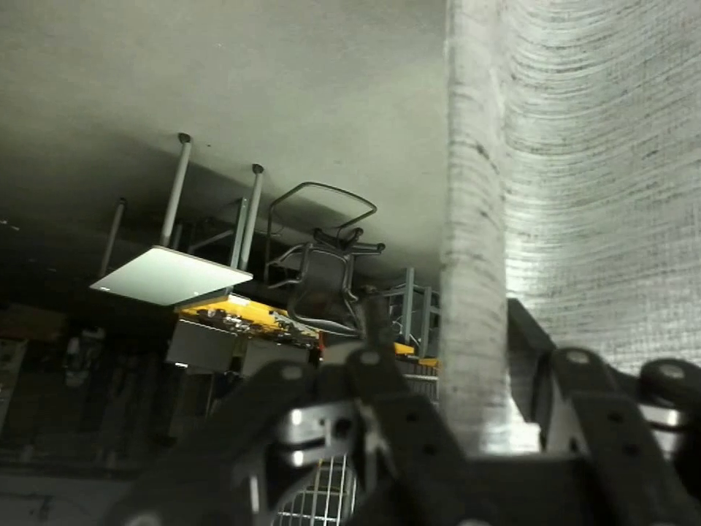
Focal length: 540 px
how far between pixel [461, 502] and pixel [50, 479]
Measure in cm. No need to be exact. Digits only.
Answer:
861
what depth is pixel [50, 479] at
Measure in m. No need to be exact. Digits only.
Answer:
7.11
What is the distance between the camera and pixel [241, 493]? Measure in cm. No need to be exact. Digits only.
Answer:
10
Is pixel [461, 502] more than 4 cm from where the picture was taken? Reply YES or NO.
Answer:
YES
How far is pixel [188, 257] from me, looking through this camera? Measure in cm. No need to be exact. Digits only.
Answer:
291
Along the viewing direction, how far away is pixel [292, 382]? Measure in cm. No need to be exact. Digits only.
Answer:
12
